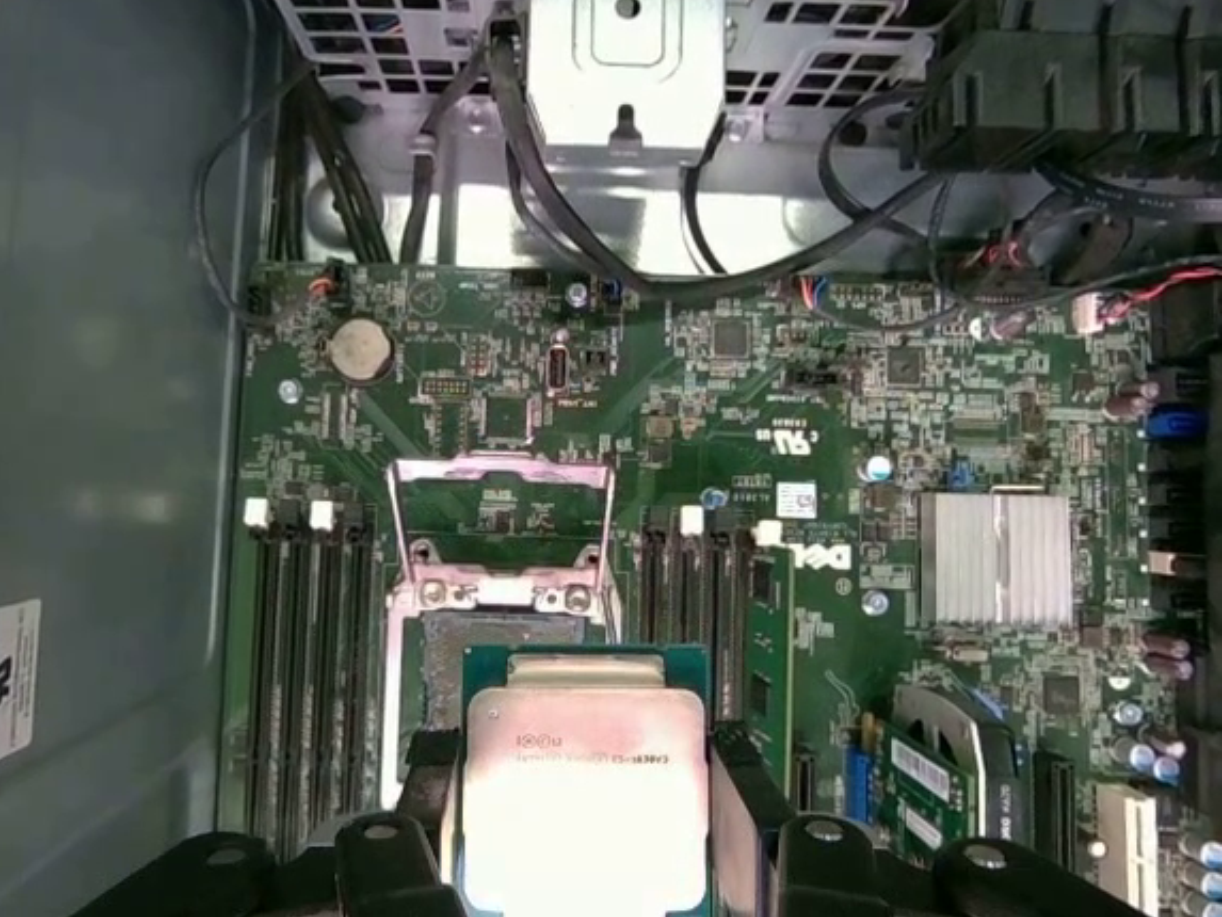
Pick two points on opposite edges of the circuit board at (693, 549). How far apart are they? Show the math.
Real span: about 29.8 cm
Opposite edges: (233, 549), (1142, 549)
Span in pixels = 1142 - 233 = 909 px
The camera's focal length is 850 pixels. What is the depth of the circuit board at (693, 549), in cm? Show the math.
Distance from the camera = focal length * real span / span in pixels = 850 * 29.8 / 909 = 27.9 cm
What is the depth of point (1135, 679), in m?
0.273
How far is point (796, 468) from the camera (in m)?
0.279
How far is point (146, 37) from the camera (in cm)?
20.7
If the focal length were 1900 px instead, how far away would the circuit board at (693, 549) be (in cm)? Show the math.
Distance from the camera = focal length * real span / span in pixels = 1900 * 29.8 / 909 = 62.3 cm
